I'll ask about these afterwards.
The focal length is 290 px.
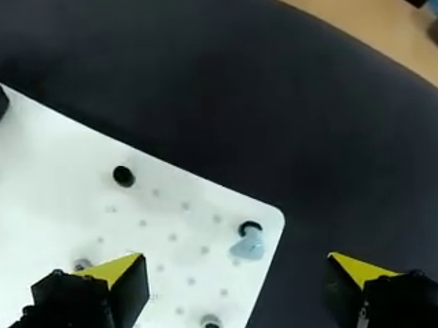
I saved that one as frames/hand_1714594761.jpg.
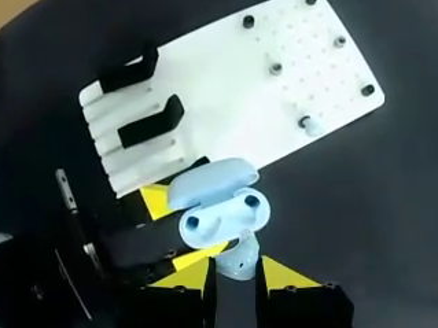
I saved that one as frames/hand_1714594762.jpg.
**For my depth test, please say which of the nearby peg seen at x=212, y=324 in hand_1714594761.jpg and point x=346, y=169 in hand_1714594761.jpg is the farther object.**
point x=346, y=169 in hand_1714594761.jpg

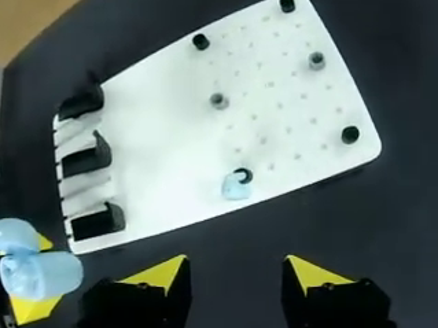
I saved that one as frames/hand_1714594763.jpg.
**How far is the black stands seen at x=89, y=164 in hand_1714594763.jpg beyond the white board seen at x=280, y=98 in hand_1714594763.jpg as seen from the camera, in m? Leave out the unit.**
0.037

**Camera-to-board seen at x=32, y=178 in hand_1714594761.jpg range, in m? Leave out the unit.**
0.166

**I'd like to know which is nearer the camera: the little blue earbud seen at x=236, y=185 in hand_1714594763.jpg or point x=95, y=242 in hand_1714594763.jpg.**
little blue earbud seen at x=236, y=185 in hand_1714594763.jpg

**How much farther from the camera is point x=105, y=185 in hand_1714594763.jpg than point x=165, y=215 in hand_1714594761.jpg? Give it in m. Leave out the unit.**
0.088

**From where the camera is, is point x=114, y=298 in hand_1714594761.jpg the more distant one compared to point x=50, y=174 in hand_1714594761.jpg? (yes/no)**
no

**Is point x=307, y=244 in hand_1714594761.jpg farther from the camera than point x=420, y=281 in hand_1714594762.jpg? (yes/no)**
no

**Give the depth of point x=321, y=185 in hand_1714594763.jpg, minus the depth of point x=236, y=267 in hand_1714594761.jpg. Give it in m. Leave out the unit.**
0.029

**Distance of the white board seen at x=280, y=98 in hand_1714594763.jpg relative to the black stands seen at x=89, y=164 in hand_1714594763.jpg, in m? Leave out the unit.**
0.173

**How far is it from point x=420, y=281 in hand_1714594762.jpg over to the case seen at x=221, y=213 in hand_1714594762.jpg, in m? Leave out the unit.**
0.281

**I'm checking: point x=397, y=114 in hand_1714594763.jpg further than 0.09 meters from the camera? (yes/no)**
yes

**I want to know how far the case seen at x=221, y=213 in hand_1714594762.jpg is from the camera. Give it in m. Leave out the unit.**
0.152

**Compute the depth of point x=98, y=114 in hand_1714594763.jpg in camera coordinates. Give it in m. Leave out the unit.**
0.274

